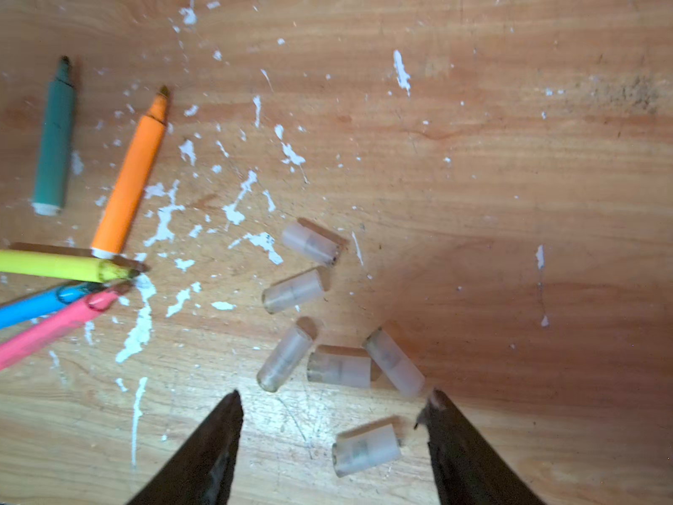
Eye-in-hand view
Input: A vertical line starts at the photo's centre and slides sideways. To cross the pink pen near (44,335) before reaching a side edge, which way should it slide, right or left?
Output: left
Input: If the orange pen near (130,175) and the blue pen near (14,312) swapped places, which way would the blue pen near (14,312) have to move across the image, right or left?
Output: right
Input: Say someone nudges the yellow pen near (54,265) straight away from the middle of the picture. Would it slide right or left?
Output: left
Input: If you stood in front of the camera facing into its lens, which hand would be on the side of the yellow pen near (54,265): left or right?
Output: right
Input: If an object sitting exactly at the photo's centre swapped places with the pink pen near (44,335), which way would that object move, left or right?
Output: left
